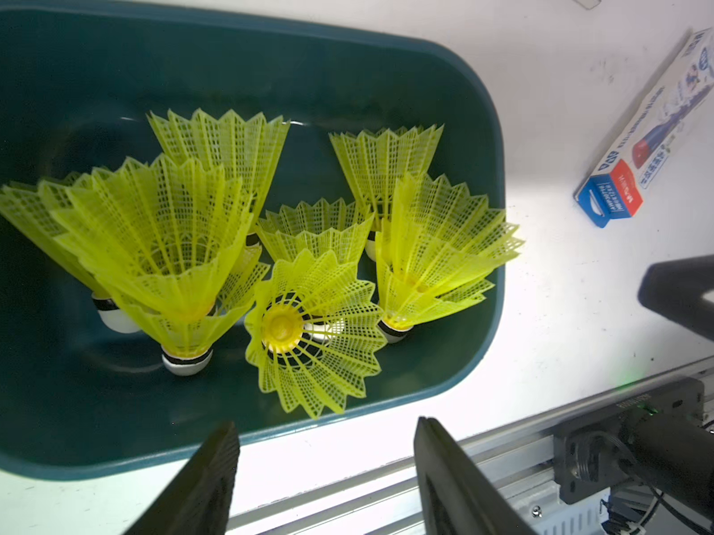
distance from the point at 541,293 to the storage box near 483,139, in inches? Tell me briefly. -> The point at 541,293 and the storage box near 483,139 sit about 6.5 inches from each other.
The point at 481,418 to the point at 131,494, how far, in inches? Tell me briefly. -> Straight-line distance, the point at 481,418 to the point at 131,494: 10.1 inches.
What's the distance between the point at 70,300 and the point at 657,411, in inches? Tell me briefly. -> From the point at 70,300 to the point at 657,411 it is 19.0 inches.
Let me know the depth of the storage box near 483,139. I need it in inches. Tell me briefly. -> From where the picture was taken, the storage box near 483,139 is about 6.4 inches away.
